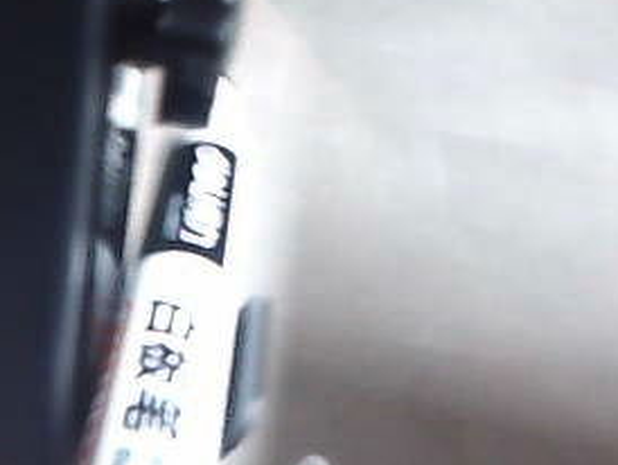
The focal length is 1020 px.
What is the Euclidean distance between point <425, 425> and the floor at <506, 183>? (Unit: cm)
About 61 centimetres, straight-line.
Depth reading at the floor at <506, 183>? (Unit: cm)
I'd estimate 181 centimetres.
Using depth, how far is the marker pen at <170, 362> from point <382, 107>? (Unit: cm)
Straight line: 186 centimetres.
Measure the straight-line distance from point <46, 303> to point <186, 384>. (Unit: cm)
That's roughly 2 centimetres.
